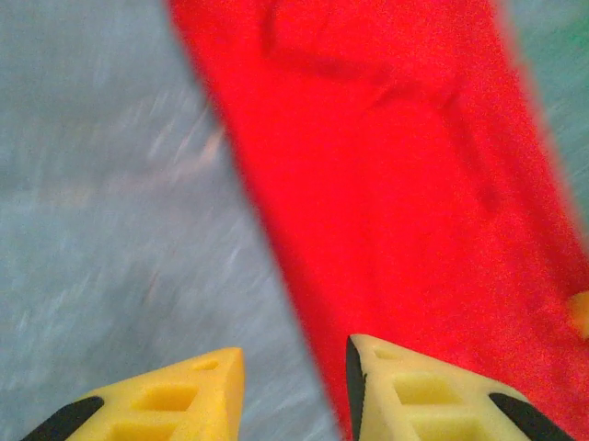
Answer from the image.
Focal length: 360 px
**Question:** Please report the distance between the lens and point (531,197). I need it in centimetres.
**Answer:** 29.6 centimetres.

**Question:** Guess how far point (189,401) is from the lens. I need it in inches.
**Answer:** 2.8 inches.

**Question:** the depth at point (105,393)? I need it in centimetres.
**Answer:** 6.8 centimetres.

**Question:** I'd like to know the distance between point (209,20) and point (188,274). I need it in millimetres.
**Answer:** 152 millimetres.

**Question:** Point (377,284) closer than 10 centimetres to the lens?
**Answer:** No.

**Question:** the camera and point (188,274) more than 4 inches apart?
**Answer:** Yes.

